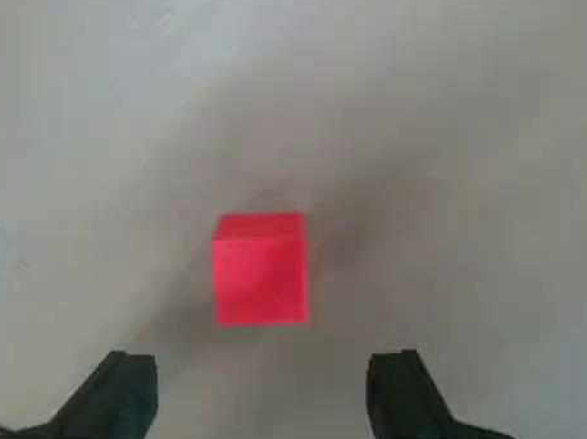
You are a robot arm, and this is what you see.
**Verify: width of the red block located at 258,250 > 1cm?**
Yes.

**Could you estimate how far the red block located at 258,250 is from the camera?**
~18.3cm.

